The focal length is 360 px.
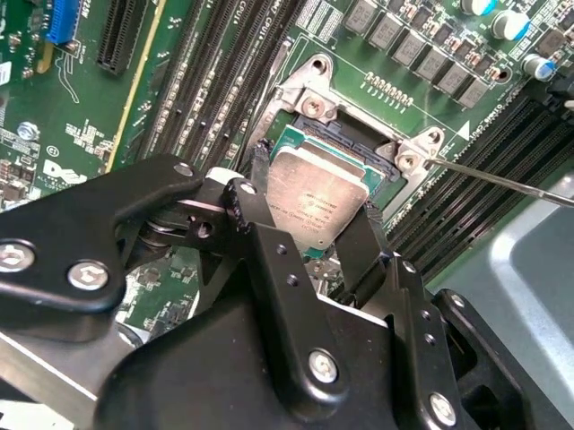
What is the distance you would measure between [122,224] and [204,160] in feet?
0.256

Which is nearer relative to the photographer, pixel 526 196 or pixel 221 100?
pixel 221 100

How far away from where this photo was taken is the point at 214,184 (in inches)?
4.64

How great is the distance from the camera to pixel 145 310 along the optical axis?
21.5cm

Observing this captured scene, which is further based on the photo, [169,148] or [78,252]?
[169,148]

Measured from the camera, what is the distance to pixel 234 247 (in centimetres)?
9.5

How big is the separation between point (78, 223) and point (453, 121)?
0.449 feet

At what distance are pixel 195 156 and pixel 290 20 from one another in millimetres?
66

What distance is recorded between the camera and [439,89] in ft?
0.440

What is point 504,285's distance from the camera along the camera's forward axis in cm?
16.3

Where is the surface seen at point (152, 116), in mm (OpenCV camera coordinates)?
(-54, -39, 141)

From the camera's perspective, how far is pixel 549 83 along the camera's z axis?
0.126 metres

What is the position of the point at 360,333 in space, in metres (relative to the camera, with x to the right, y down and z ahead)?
(0.018, 0.029, 0.086)

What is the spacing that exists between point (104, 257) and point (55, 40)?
0.097m

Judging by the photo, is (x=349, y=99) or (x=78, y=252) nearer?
(x=78, y=252)

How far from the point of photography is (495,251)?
0.573ft

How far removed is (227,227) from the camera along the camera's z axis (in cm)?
10.7

